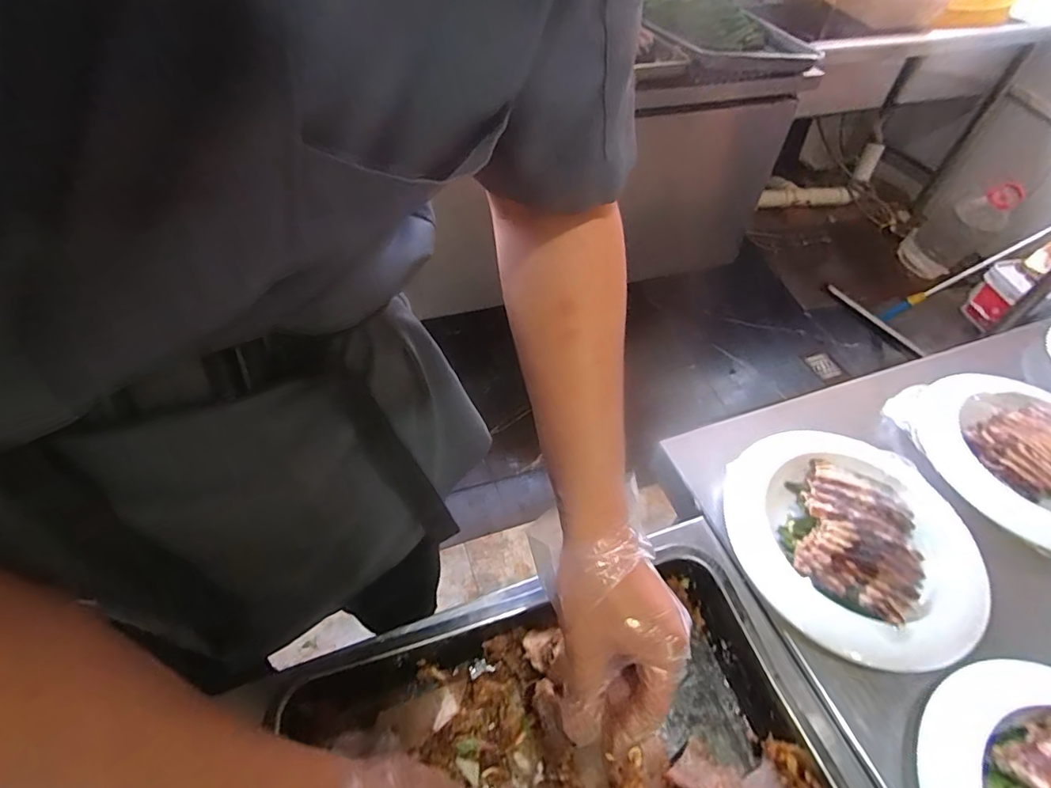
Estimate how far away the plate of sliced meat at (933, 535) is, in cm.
50.3
